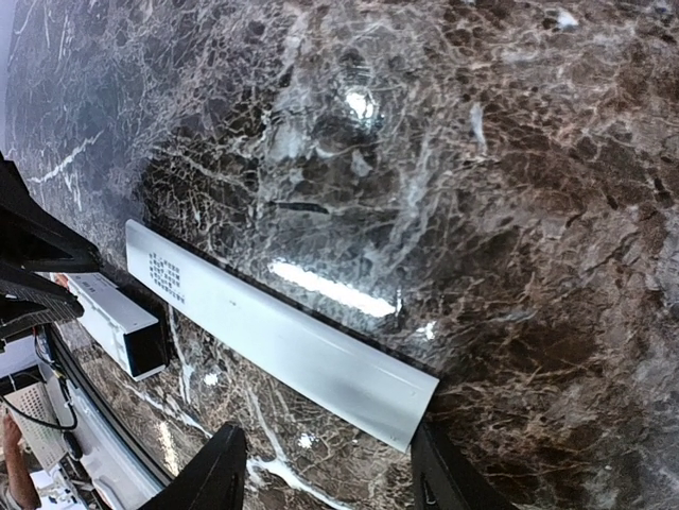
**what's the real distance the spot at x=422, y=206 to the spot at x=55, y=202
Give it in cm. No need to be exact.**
31 cm

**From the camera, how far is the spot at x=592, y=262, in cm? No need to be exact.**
6 cm

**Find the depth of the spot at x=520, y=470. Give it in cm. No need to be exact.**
8 cm

